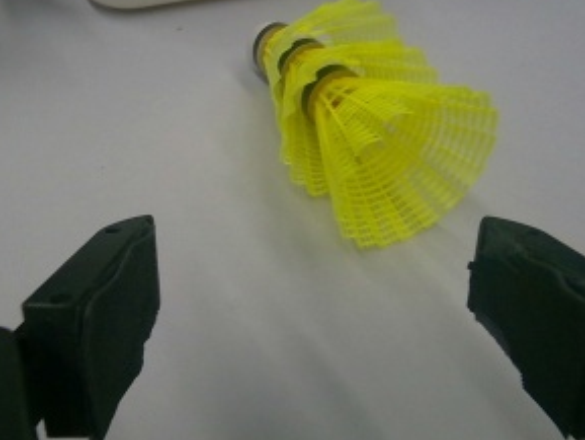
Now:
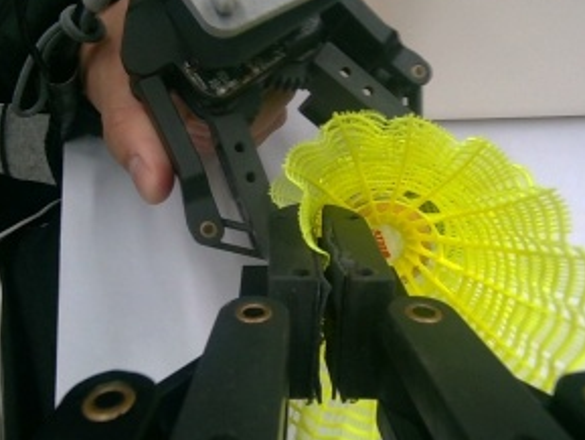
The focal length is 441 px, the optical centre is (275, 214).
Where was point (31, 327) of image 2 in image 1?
out of view
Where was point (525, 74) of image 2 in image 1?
out of view
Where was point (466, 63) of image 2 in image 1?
out of view
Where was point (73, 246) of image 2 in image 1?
out of view
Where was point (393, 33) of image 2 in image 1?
out of view
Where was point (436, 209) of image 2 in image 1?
out of view
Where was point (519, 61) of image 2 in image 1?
out of view
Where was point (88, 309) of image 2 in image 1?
out of view
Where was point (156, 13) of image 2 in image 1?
out of view
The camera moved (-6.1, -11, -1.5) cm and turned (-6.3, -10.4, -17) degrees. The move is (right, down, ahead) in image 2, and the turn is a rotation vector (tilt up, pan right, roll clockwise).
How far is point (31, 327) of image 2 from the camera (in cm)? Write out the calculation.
In image 1: out of view, so can't triangulate
Depth by eye ≈ 27.3 cm
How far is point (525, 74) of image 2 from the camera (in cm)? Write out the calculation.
In image 1: out of view, so can't triangulate
Depth by eye ≈ 24.9 cm
